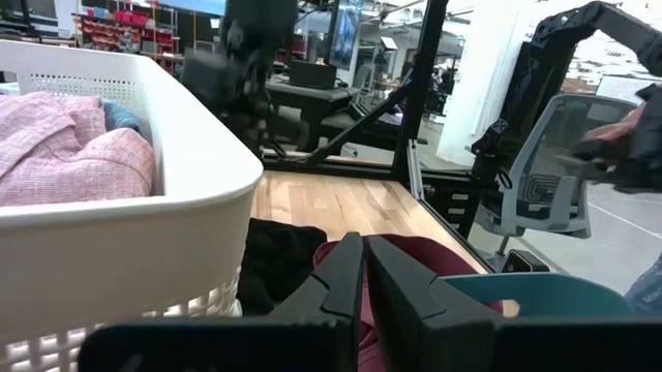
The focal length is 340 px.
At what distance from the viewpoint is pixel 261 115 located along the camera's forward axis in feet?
1.200

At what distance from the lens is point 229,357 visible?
36 mm

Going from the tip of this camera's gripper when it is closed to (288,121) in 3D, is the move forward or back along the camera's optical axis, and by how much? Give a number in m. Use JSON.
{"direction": "forward", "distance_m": 0.262}

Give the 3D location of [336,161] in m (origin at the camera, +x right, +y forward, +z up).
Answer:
(0.009, 1.072, 0.091)

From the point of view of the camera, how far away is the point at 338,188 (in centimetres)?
89.0

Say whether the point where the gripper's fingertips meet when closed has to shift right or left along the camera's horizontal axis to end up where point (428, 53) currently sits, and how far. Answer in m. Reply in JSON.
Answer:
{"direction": "right", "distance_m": 0.257}

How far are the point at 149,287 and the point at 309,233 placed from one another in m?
0.328

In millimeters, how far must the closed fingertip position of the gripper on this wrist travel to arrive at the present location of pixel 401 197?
838

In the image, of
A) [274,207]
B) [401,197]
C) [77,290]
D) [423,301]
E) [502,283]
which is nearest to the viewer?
[423,301]

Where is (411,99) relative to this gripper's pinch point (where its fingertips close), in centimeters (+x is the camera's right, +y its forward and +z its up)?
(22.2, 89.7, 29.2)

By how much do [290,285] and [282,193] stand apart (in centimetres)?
42.0

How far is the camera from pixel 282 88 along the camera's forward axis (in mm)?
1562

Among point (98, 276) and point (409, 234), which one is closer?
point (98, 276)

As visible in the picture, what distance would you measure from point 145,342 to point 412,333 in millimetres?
47

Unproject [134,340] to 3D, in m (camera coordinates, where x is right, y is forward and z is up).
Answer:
(-0.021, 0.036, -0.016)

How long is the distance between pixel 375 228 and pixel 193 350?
64.3cm

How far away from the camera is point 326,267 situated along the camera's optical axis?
81mm

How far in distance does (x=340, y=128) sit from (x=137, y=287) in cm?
164.8

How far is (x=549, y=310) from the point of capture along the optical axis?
0.279m

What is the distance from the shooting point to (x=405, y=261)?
8.4 cm

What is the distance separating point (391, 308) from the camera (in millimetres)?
78

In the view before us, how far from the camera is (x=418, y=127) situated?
1.036 metres

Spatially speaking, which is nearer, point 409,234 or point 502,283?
point 502,283

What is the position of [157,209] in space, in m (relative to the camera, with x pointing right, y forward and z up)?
(-0.046, 0.088, -0.005)

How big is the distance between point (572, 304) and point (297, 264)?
25.9 cm

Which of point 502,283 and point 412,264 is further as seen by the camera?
point 502,283

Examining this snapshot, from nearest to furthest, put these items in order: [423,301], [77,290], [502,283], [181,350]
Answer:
[181,350] < [423,301] < [77,290] < [502,283]
